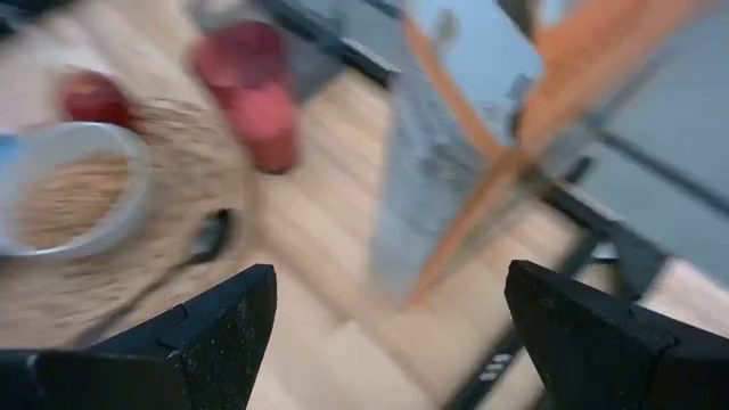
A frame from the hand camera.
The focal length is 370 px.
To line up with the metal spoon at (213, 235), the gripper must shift left.
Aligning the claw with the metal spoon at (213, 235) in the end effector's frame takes 16.6 centimetres to the left and 10.8 centimetres down.
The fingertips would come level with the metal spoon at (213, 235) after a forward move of 25.7 centimetres.
